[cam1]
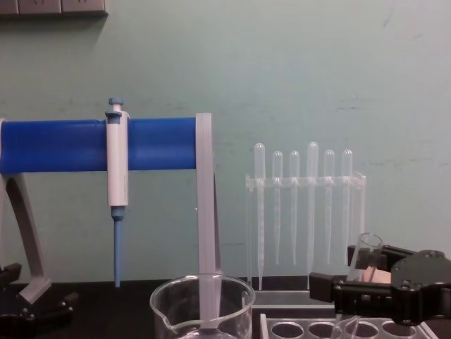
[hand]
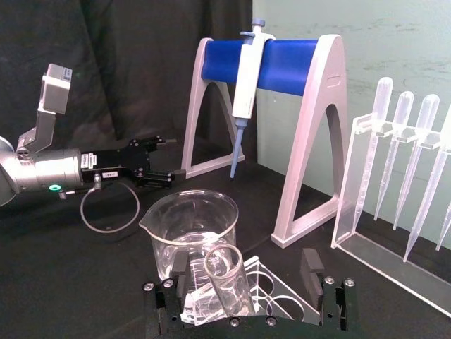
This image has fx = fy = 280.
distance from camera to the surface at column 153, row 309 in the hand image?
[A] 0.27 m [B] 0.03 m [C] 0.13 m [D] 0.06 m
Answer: C
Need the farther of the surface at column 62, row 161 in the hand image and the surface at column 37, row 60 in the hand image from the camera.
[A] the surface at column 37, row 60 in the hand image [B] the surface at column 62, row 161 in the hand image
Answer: A
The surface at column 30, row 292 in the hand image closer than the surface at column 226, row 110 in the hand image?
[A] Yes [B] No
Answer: A
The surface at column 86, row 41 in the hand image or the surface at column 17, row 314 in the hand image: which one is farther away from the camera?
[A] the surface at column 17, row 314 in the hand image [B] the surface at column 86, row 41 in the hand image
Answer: B
